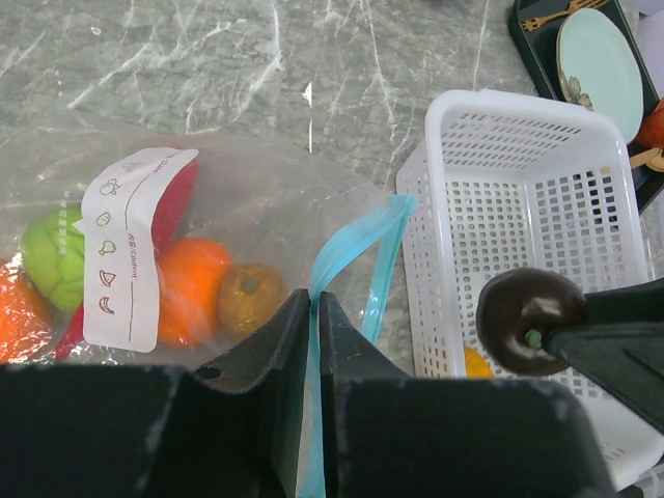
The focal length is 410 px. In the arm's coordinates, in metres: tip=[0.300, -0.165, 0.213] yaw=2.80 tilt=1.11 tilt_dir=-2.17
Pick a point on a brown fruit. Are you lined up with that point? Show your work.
Brown fruit: at (252, 293)
Spot straight below the gripper: (237, 307)
Gap right in the image ≈ 0.009 m
Gap up in the image ≈ 0.008 m
Image right, in the arm's axes = (cos(yaw), sin(yaw)) = (cos(2.80), sin(2.80)) = (-0.942, 0.335)
Image up, in the arm's axes = (-sin(yaw), cos(yaw)) = (-0.335, -0.942)
Move = gap right · image right + gap up · image up = 0.009 · (-0.942, 0.335) + 0.008 · (-0.335, -0.942) = (-0.011, -0.005) m
New position = tip + move = (0.300, -0.165) + (-0.011, -0.005) = (0.289, -0.170) m
Distance to move = √((-0.011)² + (-0.005)²) = 0.012 m
Lined up (within 0.02 m)? 0.012 < 0.02, so yes
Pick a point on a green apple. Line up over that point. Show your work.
Green apple: at (52, 244)
Spot straight below the gripper: (237, 307)
Gap right in the image ≈ -0.103 m
Gap up in the image ≈ 0.034 m
Image right, in the arm's axes = (cos(yaw), sin(yaw)) = (cos(2.80), sin(2.80)) = (-0.942, 0.335)
Image up, in the arm's axes = (-sin(yaw), cos(yaw)) = (-0.335, -0.942)
Move = gap right · image right + gap up · image up = -0.103 · (-0.942, 0.335) + 0.034 · (-0.335, -0.942) = (0.086, -0.067) m
New position = tip + move = (0.300, -0.165) + (0.086, -0.067) = (0.386, -0.232) m
Distance to move = √(0.086² + (-0.067)²) = 0.109 m
Lined up already (within 0.02 m)? 0.109 ≥ 0.02, so no
